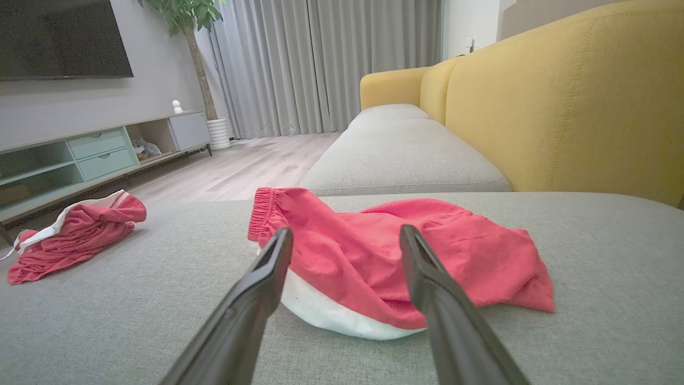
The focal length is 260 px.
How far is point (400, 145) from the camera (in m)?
0.874
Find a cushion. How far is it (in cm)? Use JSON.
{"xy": [103, 321], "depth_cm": 26.3}
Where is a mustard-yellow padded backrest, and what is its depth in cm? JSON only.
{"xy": [566, 94], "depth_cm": 48.8}
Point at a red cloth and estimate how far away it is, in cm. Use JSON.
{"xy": [345, 252], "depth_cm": 23.4}
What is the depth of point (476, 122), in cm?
95.4
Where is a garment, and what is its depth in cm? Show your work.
Location: (93, 222)
Opposite edges: (60, 213), (85, 260)
Apparent size = sqrt((85 - 60)**2 + (260 - 213)**2) = 53 px
Actual size ~ 7.4 cm
Depth = focal length * actual size / apparent size = 260 * 7.4 / 53 = 36.3 cm
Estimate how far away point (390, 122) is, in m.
1.385
